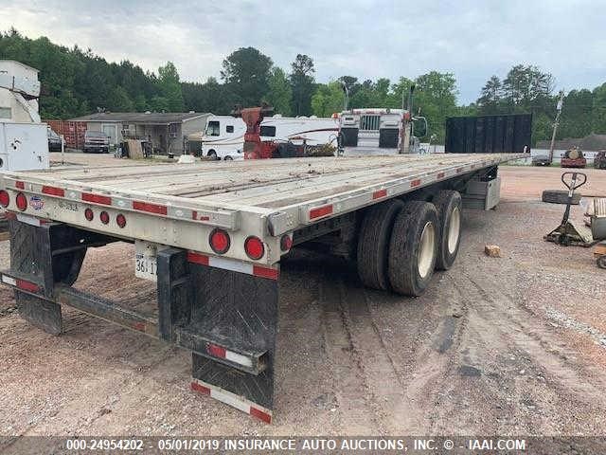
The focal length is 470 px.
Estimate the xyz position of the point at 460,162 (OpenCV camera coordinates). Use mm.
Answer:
(2697, -1110, 8117)

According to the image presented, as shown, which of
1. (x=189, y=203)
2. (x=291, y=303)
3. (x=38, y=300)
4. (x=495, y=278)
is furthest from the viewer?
(x=495, y=278)

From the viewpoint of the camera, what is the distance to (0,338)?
13.4ft

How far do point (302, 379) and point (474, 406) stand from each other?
125 centimetres

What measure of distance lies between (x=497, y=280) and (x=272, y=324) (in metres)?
4.52

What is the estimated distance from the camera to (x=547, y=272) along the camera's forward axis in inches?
269

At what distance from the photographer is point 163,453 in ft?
9.10

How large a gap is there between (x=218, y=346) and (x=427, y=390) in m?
1.62

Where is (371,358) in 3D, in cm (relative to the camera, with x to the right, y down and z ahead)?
(58, 111, 401)

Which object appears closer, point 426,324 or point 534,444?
point 534,444

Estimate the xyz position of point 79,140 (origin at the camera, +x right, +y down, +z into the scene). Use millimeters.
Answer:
(-21417, -8286, 45375)

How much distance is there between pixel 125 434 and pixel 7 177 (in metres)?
2.39

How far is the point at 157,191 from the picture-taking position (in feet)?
11.0

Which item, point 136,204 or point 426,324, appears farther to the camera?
point 426,324

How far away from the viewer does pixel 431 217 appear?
5496 millimetres

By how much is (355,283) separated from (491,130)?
1094 cm

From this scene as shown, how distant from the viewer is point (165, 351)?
4.00 meters

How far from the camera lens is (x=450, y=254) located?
268 inches

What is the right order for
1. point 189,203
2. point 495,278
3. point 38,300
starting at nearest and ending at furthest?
point 189,203 < point 38,300 < point 495,278

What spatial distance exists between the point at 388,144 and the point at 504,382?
30.9 feet

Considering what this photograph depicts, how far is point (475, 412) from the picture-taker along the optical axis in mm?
3270

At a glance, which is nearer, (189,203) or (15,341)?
(189,203)

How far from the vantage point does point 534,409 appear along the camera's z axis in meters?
3.33
